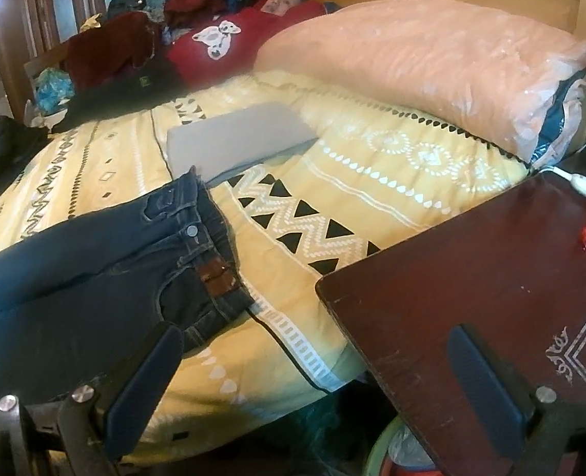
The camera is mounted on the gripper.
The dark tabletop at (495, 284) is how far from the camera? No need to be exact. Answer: 10 inches
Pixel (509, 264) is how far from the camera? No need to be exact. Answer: 10 inches
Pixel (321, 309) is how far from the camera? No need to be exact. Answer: 14 inches
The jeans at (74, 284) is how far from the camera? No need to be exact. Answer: 15 inches
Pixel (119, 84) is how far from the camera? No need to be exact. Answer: 41 inches
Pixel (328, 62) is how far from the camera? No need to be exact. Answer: 28 inches
